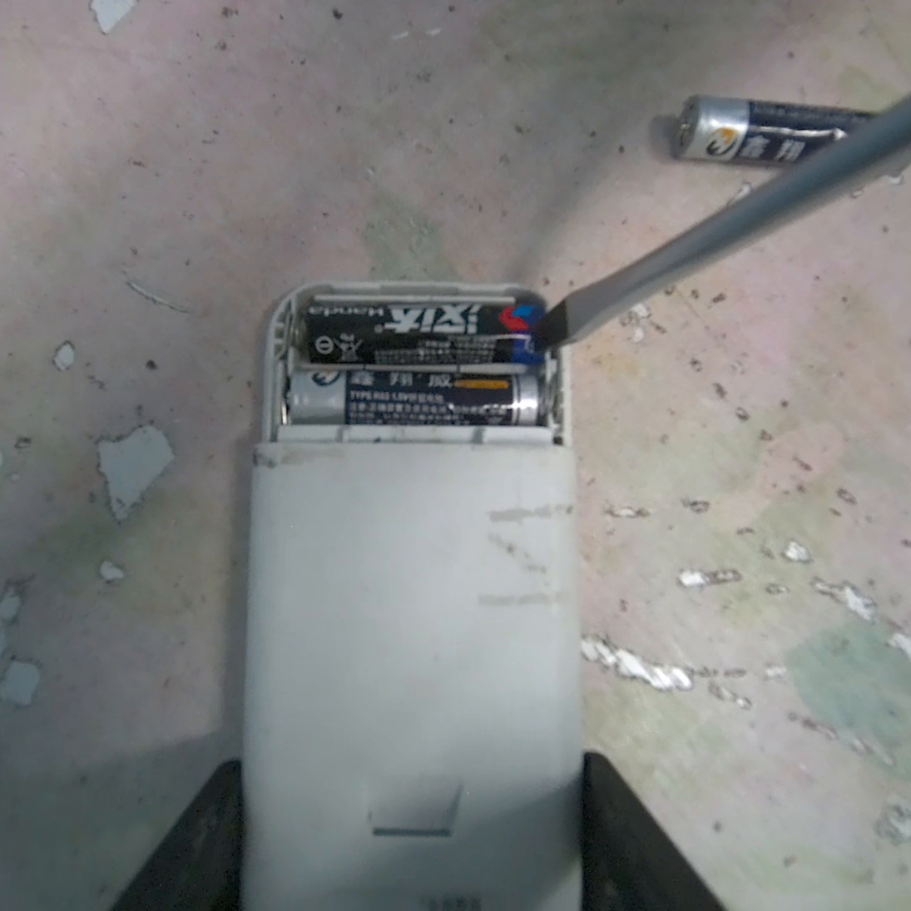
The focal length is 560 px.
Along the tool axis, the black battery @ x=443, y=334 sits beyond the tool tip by 33 mm.
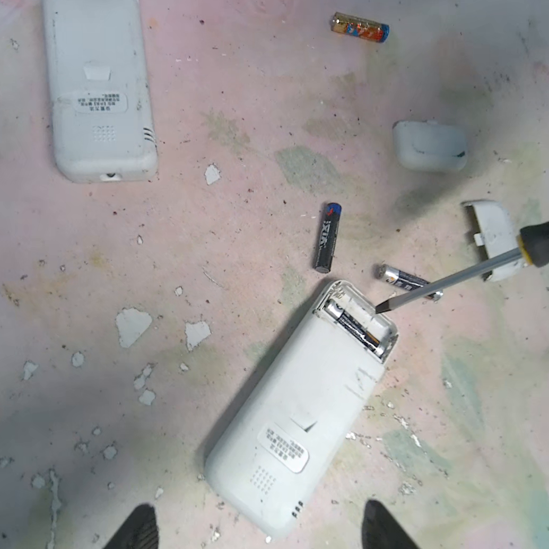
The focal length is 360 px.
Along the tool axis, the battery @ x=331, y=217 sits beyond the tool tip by 166 mm.
